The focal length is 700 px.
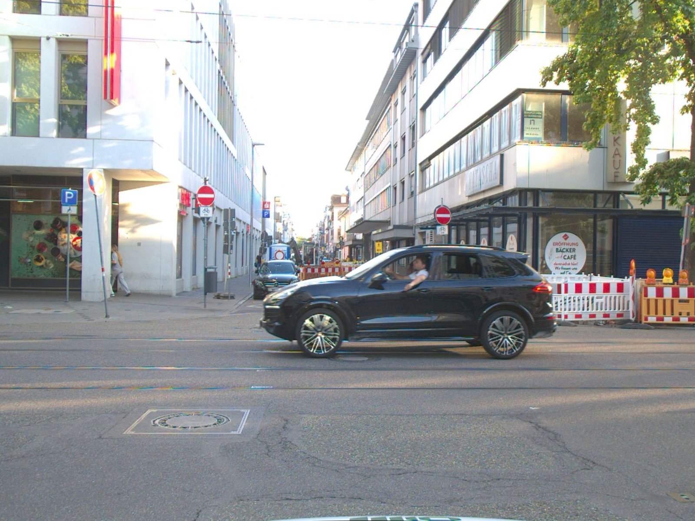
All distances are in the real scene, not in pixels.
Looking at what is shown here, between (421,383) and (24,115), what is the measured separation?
57.6 ft

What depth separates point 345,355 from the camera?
10.7 meters

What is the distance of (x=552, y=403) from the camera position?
7386 mm

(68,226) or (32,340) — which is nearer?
(32,340)

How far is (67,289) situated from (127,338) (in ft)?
43.0

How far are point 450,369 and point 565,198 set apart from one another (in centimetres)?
1815

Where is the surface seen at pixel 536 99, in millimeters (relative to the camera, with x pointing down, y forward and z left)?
(-5044, 22807, -6208)

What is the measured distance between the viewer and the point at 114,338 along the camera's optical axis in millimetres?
12889

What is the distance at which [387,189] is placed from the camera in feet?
192

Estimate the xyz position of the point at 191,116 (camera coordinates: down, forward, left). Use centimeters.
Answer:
(-556, 2857, 632)

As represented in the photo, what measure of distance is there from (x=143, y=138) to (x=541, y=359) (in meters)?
14.7

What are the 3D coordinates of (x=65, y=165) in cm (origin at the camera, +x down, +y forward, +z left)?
(-269, 2106, 836)

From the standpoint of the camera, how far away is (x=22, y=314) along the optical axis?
18039 millimetres

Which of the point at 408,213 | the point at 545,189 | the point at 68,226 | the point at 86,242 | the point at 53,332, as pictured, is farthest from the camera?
the point at 408,213

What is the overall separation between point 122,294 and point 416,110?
2379 centimetres

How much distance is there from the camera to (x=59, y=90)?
21276 mm

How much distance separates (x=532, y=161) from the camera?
22.3 m

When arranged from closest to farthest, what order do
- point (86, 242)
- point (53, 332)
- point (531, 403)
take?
point (531, 403) → point (53, 332) → point (86, 242)

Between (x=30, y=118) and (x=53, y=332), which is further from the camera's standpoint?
(x=30, y=118)

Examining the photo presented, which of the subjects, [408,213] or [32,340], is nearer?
[32,340]

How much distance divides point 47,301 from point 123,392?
14.5 metres

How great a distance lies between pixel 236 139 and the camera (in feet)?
155

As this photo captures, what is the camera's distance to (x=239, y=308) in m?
21.7
